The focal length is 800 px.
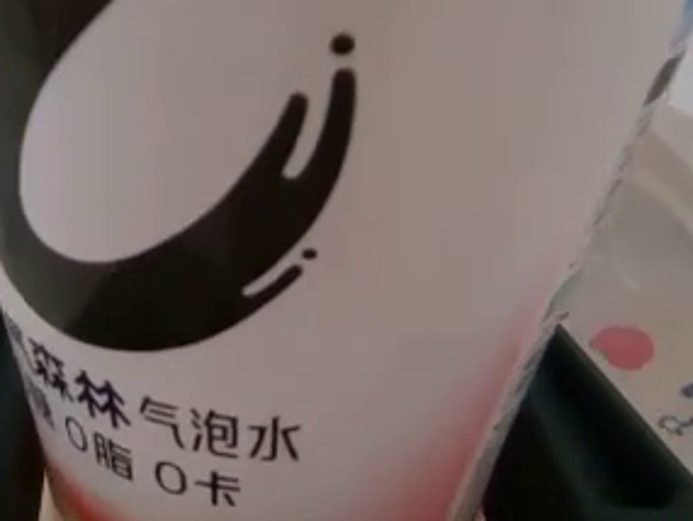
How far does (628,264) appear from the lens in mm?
222

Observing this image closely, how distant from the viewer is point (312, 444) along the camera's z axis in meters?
0.071

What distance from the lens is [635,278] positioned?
0.224 m

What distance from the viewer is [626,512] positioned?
0.279ft

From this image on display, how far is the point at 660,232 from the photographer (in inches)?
8.31

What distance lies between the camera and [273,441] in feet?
0.231

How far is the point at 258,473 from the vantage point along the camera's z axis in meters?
0.072

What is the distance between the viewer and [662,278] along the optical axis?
219 millimetres

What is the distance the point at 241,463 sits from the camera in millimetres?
72
